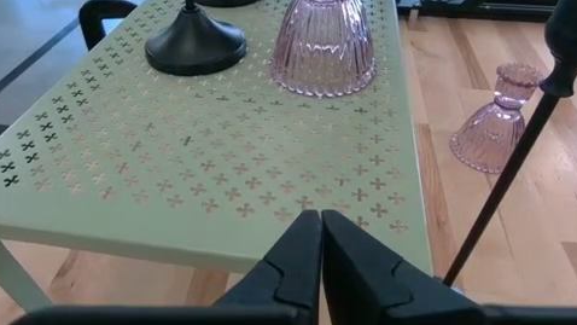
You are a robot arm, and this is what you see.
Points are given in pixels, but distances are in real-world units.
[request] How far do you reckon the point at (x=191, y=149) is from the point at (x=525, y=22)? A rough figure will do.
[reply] 73 cm.
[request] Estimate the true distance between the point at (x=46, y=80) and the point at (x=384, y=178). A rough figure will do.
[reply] 265 cm.
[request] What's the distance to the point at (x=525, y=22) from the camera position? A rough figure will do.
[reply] 70 cm.
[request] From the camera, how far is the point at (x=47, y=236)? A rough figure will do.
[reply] 17 cm.
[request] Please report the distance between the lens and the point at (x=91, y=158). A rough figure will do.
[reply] 20 cm.
